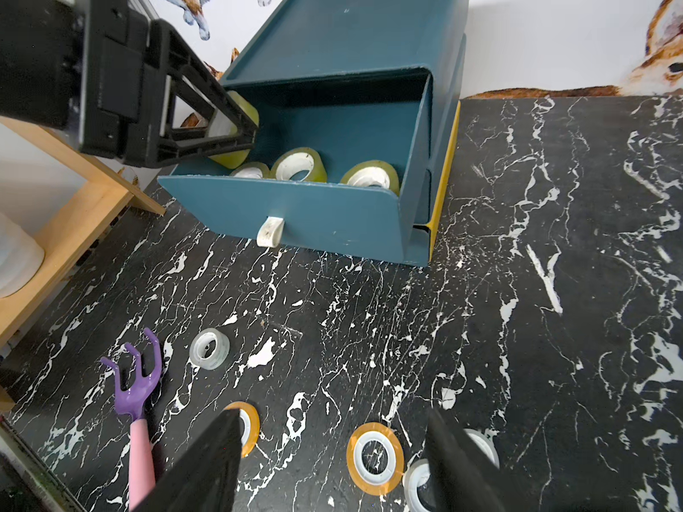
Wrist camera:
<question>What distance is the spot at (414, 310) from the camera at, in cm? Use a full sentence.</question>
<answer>Measured from the camera, the spot at (414, 310) is 33.7 centimeters away.</answer>
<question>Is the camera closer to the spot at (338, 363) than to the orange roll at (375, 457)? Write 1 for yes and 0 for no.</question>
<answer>0</answer>
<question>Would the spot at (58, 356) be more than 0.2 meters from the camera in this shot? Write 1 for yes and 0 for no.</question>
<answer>1</answer>
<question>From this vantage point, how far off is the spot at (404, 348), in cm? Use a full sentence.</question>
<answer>The estimated depth of the spot at (404, 348) from the camera is 31.8 centimeters.</answer>
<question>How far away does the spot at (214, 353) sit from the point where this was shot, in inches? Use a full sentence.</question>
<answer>In this image, the depth of the spot at (214, 353) is roughly 14.0 inches.</answer>
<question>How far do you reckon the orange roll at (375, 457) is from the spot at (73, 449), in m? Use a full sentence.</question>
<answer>A string stretched from the orange roll at (375, 457) to the spot at (73, 449) would measure 0.393 meters.</answer>
